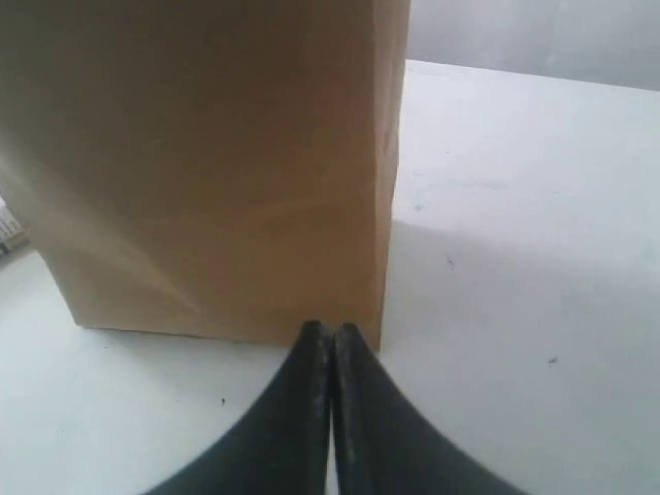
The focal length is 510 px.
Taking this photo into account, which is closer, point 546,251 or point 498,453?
point 498,453

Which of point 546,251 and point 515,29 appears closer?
point 546,251

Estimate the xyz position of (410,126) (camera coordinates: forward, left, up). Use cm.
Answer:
(56.3, -9.1, 10.9)

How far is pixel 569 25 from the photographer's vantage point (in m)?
0.667

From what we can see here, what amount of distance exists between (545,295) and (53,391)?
13.38 inches

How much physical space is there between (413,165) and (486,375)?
24.0 cm

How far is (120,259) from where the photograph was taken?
0.271 meters

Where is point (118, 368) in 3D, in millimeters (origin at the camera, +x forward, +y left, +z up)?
(336, 138, -94)

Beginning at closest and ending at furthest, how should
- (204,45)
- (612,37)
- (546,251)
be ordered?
(204,45), (546,251), (612,37)

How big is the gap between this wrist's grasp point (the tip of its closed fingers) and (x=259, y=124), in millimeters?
107

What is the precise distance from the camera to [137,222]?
9.50 inches

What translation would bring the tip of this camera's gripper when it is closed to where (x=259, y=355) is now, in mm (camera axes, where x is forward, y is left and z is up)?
(220, 46, -55)

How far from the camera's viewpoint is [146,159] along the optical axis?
8.36 inches

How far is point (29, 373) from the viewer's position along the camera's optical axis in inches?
13.16

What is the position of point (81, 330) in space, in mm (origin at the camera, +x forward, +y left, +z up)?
(361, 174, -74)

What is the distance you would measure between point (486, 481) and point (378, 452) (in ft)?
0.046

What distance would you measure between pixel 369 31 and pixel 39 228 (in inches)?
8.30

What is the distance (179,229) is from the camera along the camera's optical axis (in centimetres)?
24.3

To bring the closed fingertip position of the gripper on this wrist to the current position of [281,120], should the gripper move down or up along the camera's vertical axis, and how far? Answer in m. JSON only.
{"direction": "up", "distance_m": 0.072}

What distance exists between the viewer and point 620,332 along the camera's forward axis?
0.347m

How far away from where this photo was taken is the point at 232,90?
7.29 inches

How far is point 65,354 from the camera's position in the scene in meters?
0.345

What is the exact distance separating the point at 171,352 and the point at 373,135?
22.2 centimetres

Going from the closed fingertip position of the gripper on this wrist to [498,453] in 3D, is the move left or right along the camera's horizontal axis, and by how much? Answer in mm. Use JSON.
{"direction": "right", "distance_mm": 95}

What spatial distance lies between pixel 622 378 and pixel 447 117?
34.1 cm

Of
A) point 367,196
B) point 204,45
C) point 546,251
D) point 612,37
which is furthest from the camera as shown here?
point 612,37

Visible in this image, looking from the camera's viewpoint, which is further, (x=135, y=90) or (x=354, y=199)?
(x=354, y=199)
